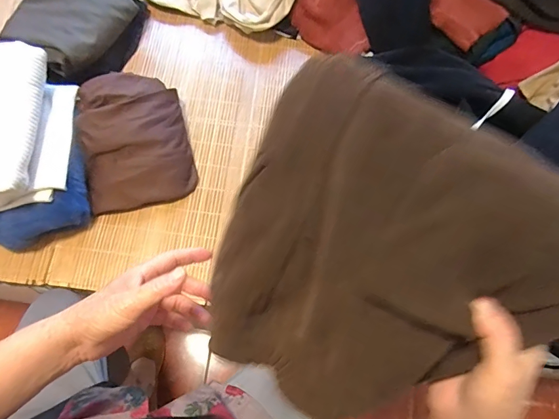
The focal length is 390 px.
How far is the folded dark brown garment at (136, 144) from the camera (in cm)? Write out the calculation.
Opposite edges: (117, 73), (147, 207)
Real size ≈ 25.5 cm
Size in the image = sqrt((147 - 117)^2 + (207 - 73)^2) = 137 px
Depth = focal length * real size / size in the image = 390 * 25.5 / 137 = 72.6 cm
